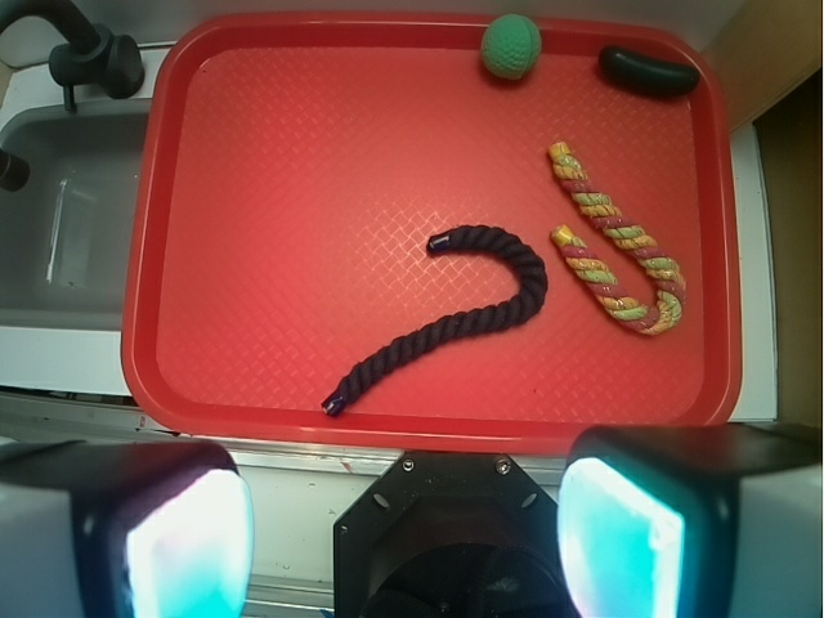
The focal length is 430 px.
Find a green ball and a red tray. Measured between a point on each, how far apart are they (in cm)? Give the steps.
Green ball: at (511, 46), depth ≈ 27.8 cm
Red tray: at (259, 195), depth ≈ 29.7 cm
Offset across the image ≈ 20.0 cm
Depth offset = 29.7 - 27.8 = 1.9 cm
Straight-line distance = sqrt(offset across the image^2 + depth offset^2) = sqrt(20.0^2 + 1.9^2) = 20.1 cm
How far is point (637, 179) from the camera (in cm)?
29.1
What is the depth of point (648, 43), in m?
0.29
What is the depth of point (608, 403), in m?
0.28
